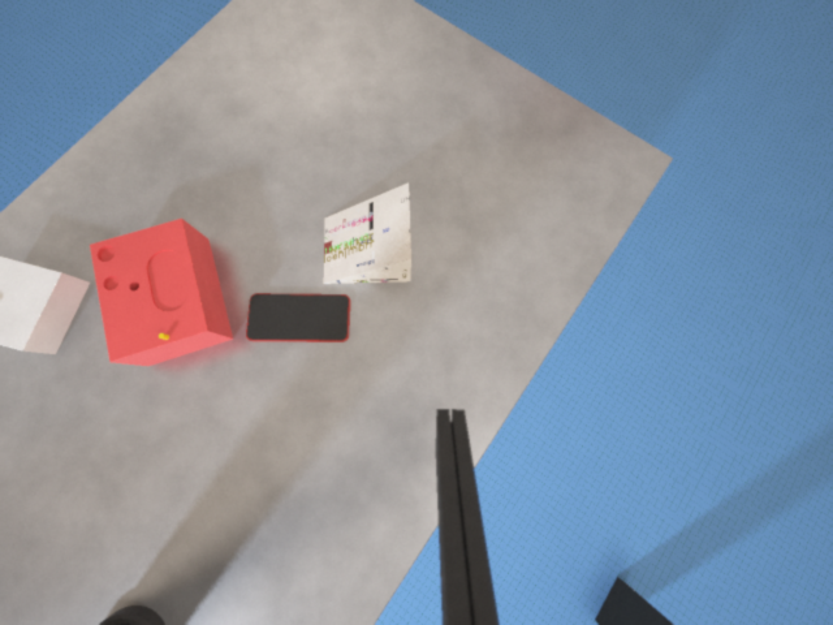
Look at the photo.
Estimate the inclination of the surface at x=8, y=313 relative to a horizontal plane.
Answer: approx. 0°
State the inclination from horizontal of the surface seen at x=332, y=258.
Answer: approx. 36°
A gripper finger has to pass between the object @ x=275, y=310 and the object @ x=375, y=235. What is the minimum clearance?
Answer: approx. 0.017 meters
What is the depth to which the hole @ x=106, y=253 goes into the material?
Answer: approx. 0.007 meters
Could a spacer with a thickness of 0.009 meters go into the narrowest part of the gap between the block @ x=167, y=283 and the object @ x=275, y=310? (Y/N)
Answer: Y
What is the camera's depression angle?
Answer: approx. 78°
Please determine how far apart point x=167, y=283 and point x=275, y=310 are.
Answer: approx. 0.131 meters
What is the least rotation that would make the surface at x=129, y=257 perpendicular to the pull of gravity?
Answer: approx. 0°
